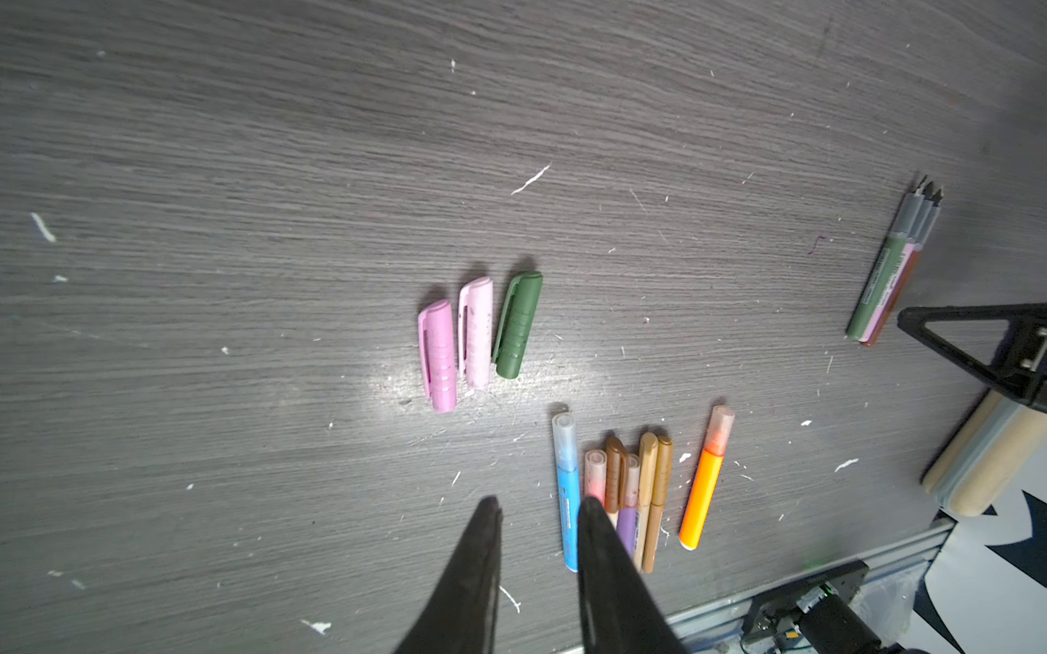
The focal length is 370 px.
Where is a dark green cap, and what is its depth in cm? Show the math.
Position in the image: (525, 287)
Edges: (501, 376), (528, 271)
Size in pixels = √((528 - 501)² + (376 - 271)²) = 108 px
Real size ≈ 5.7 cm
Distance = focal length × real size / size in pixels = 370 × 5.7 / 108 = 19.5 cm
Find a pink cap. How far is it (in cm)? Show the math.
Position in the image: (434, 319)
Edges: (434, 303), (441, 412)
Size in pixels = √((441 - 434)² + (412 - 303)²) = 109 px
Real size ≈ 5.8 cm
Distance = focal length × real size / size in pixels = 370 × 5.8 / 109 = 19.7 cm
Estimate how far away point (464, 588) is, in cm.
6.4
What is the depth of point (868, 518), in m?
0.461
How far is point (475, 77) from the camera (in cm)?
16.3
